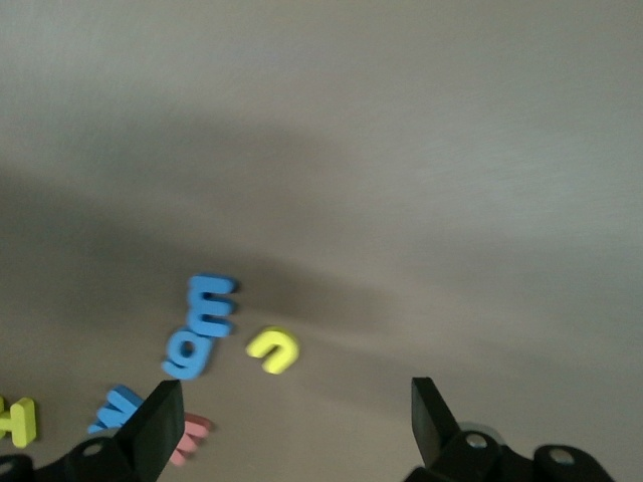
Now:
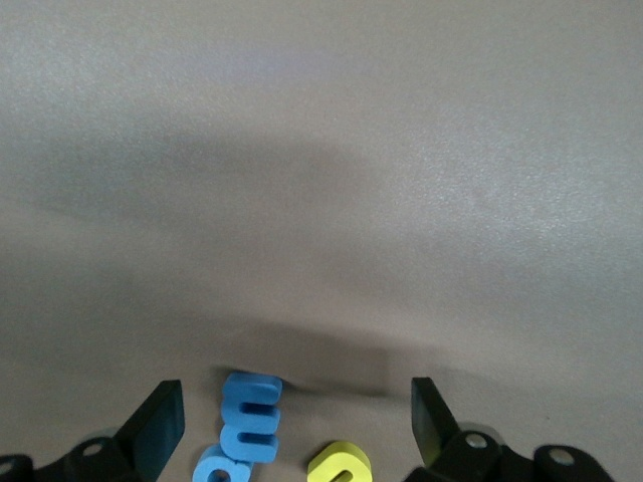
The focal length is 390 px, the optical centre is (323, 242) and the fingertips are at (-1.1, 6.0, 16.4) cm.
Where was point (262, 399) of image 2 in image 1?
[220, 290]
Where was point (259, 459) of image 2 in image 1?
[217, 334]
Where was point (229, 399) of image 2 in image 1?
[194, 289]
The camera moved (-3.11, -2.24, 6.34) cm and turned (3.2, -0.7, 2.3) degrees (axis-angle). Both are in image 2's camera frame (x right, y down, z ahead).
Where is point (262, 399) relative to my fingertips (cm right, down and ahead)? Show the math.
Same point in image 1: (220, 290)
Lens distortion: small
Without the rotation = (220, 290) rotated by (-3.2, 0.7, -2.3) degrees = (227, 316)
Disparity in y = 316 - 399 = -83 px
Pixels from centre = 316 - 242 = 74 px
Depth = (focal length · move down - pixels from centre · move ahead) / disparity = (390 · (-2.24) - 74 · 6.34) / (-83) = (-873.6 - 469.16) / (-83) = -1342.76 / (-83) = 16.2 cm
Right of the camera = (x - centre x) · depth / focal length = (262 - 323) · 16.2 / 390 = -2.5 cm
Down from the camera = (y - centre y) · depth / focal length = (399 - 242) · 16.2 / 390 = 6.5 cm
From the fingertips = (right, down, depth) - fingertips = (-2.5, 6.5, 16.2) - (-1.1, 6.0, 16.4) = (-1.4, 0.5, -0.2) cm
Would the fingertips close on that exact spot? yes
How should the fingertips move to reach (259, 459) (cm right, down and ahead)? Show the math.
Same point in image 1: (217, 334)
Lens distortion: small
Without the rotation = (217, 334) rotated by (-3.2, 0.7, -2.3) degrees = (225, 361)
Disparity in y = 361 - 459 = -98 px
Pixels from centre = 361 - 242 = 119 px
Depth = (focal length · move down - pixels from centre · move ahead) / disparity = (390 · (-2.24) - 119 · 6.34) / (-98) = (-873.6 - 754.46) / (-98) = -1628.06 / (-98) = 16.6 cm
Right of the camera = (x - centre x) · depth / focal length = (259 - 323) · 16.6 / 390 = -2.7 cm
Down from the camera = (y - centre y) · depth / focal length = (459 - 242) · 16.6 / 390 = 9.2 cm
From the fingertips = (right, down, depth) - fingertips = (-2.7, 9.2, 16.6) - (-1.1, 6.0, 16.4) = (-1.6, 3.2, 0.2) cm
Would the fingertips close on that exact spot? no
